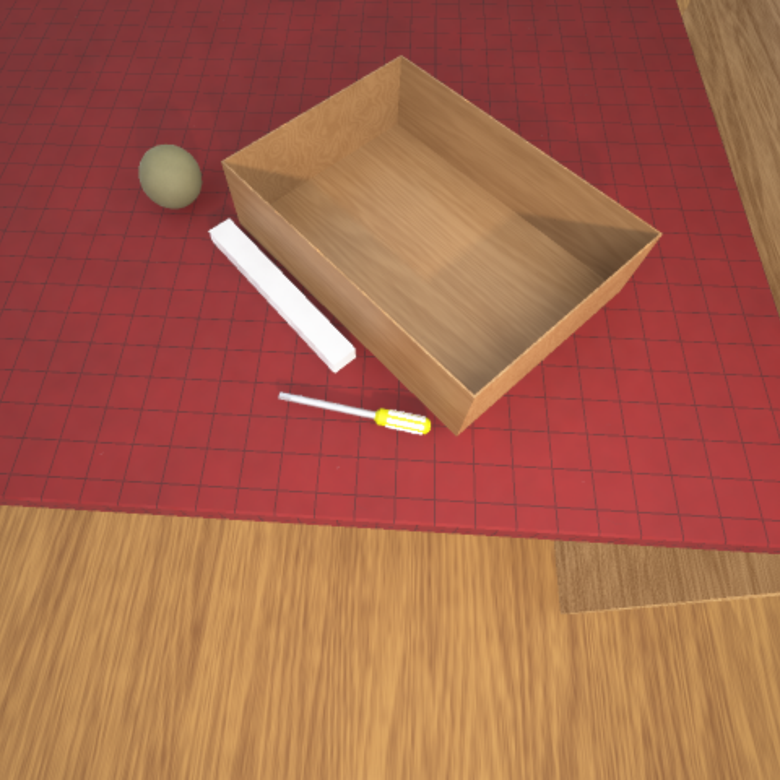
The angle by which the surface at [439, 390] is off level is 90°.
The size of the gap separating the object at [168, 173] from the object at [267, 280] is 39 mm.
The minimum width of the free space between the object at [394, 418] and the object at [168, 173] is 217 mm.
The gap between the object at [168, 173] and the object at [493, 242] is 42 mm.
